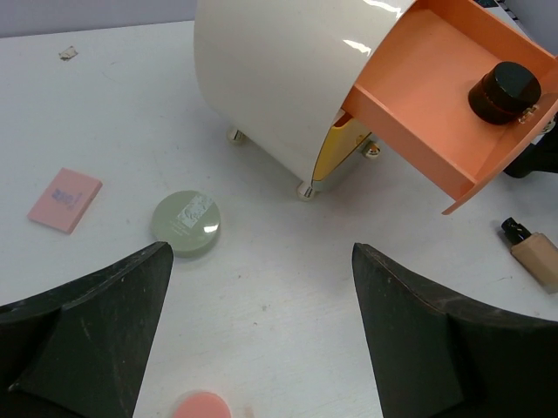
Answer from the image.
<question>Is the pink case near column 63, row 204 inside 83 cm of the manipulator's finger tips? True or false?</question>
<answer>True</answer>
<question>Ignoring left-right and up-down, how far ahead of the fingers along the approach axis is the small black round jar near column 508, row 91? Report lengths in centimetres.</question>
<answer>Around 17.6 cm</answer>
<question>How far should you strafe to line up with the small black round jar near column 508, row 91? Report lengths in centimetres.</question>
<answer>Right by 20.0 cm</answer>
